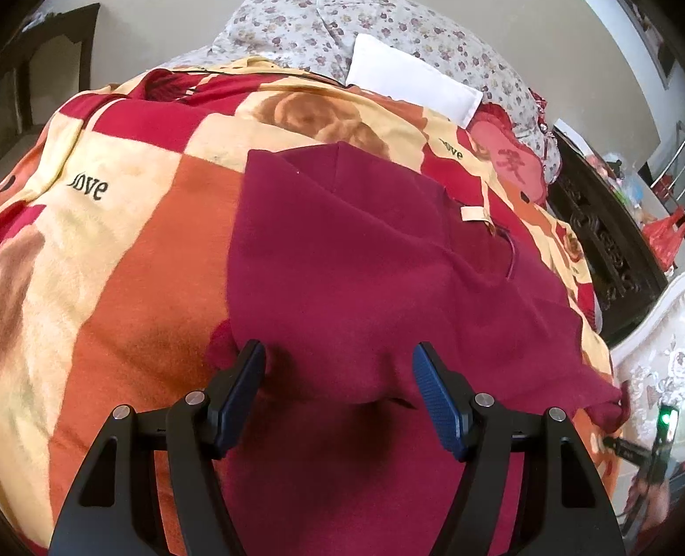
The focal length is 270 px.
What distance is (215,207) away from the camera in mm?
172

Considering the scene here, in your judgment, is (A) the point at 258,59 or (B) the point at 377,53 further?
(B) the point at 377,53

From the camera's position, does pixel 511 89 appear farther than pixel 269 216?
Yes

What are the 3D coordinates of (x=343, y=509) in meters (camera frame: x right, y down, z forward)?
(0.001, 0.126, 0.108)

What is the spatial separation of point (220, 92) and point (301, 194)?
0.743ft

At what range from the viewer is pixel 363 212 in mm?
175

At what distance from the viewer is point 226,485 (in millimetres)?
99

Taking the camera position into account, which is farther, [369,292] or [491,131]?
[491,131]

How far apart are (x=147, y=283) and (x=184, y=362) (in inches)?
2.13

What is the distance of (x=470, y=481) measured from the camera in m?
0.045

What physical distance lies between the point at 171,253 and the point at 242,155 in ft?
0.297

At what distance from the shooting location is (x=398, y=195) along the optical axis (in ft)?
0.690

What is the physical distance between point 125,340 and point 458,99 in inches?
35.02

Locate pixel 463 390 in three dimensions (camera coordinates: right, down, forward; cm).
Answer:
(4.1, 3.8, 7.9)

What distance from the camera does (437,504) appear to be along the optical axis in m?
0.122

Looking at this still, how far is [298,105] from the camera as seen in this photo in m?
0.263

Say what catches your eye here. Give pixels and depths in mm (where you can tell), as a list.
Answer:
- white patterned cloth [658, 353]
- cream label [473, 213]: 245 mm
- white pillow [411, 85]: 588 mm
- floral quilt [341, 33]
- dark red garment [364, 266]: 163 mm

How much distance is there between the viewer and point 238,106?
0.239 metres
